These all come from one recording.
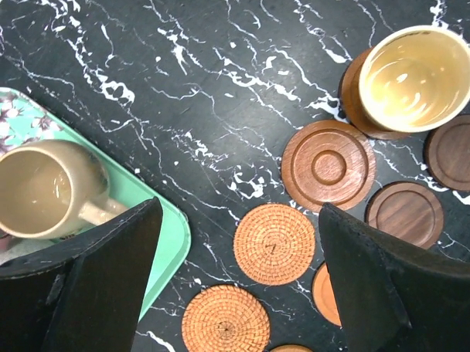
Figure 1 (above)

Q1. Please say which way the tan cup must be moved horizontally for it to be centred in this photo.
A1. left

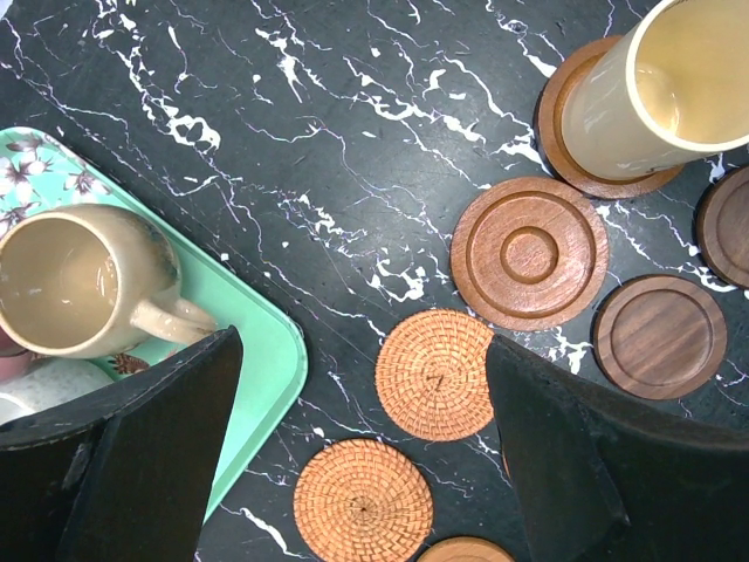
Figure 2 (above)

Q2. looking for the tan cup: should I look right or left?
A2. left

